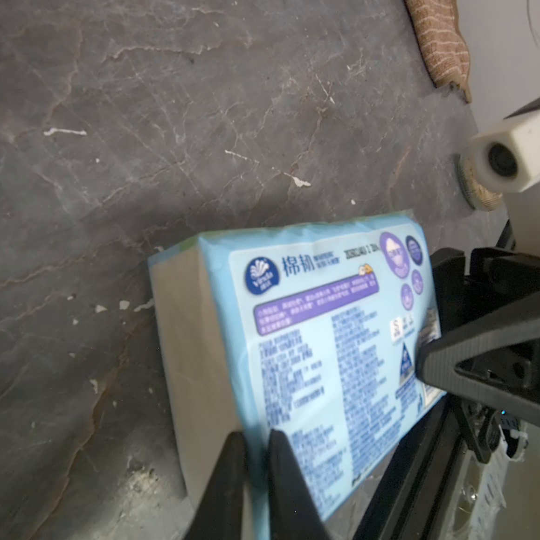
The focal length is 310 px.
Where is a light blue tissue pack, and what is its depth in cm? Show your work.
Location: (324, 293)
Edge pixels: (273, 228), (373, 467)
Span in the image = √((373 - 273)² + (467 - 228)²) = 259 px
Real span ≈ 9.4 cm
Distance from the camera = focal length × real span / span in the image = 310 × 9.4 / 259 = 11.3 cm
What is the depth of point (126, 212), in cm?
13.8
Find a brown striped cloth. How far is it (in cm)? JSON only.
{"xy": [433, 7], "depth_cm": 37.5}
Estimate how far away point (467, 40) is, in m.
0.467
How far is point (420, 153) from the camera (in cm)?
32.9
